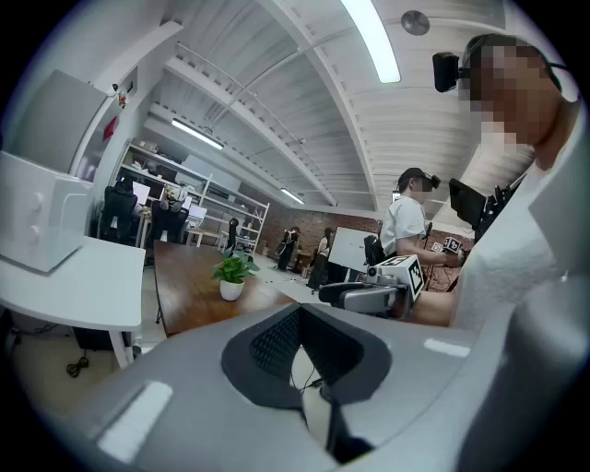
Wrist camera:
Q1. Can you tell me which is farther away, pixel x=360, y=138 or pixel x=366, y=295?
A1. pixel x=360, y=138

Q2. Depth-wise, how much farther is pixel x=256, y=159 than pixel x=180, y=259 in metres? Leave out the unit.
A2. 2.9

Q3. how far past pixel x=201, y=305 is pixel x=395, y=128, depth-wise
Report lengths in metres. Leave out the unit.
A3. 1.0

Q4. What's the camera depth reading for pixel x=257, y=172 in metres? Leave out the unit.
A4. 3.9

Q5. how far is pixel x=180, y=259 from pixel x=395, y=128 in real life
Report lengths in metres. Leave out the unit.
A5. 2.7

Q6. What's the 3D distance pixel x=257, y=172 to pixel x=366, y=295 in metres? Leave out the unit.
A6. 4.4

